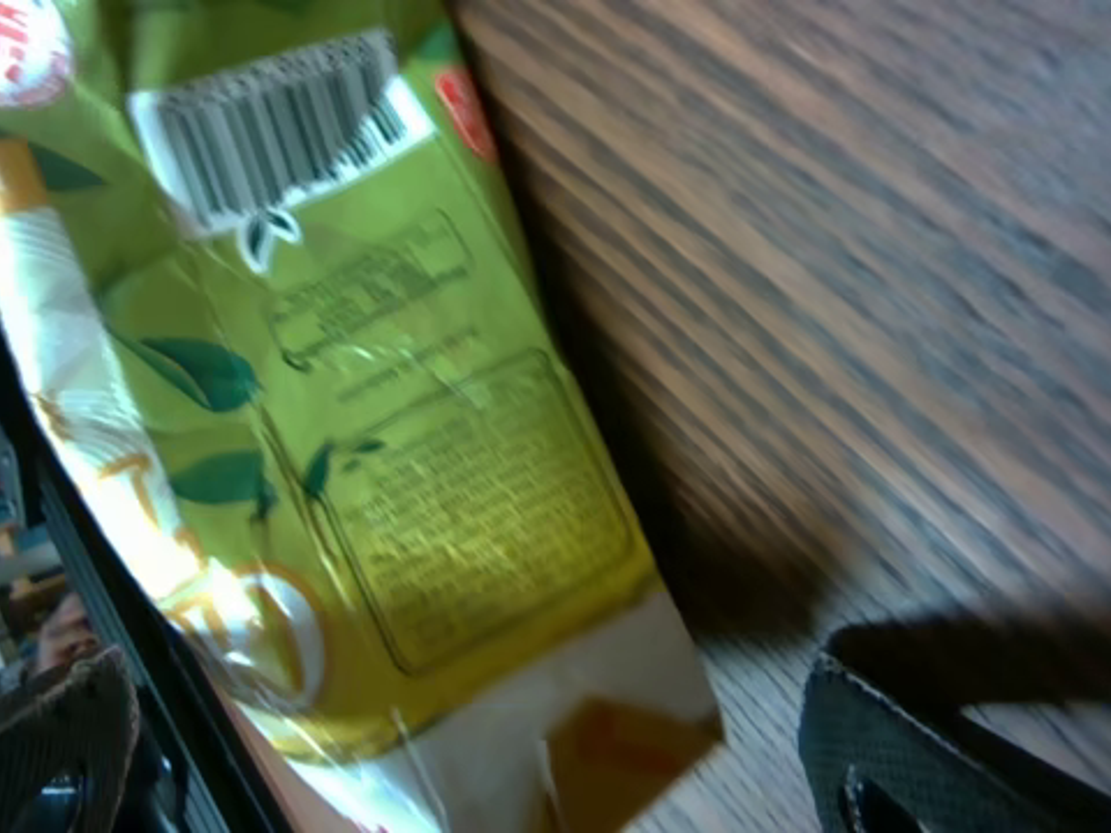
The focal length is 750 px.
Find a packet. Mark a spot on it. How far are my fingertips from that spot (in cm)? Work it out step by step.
Where the fingertips would meet: pixel (463, 689), depth ≈ 9.5 cm
Packet: pixel (357, 396), depth ≈ 9.1 cm
Forward = object depth − fingertip depth = 9.1 − 9.5 = -0.4 cm
Right of the fingertips ≈ -1.3 cm
Down from the fingertips ≈ -3.7 cm
Total distance = √(forward² + right² + down²) = √((-0.4)² + (-1.3)² + (-3.7)²) = 3.9 cm
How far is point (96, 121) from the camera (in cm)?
9.0
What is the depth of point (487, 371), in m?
0.094
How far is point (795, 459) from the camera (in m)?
0.093
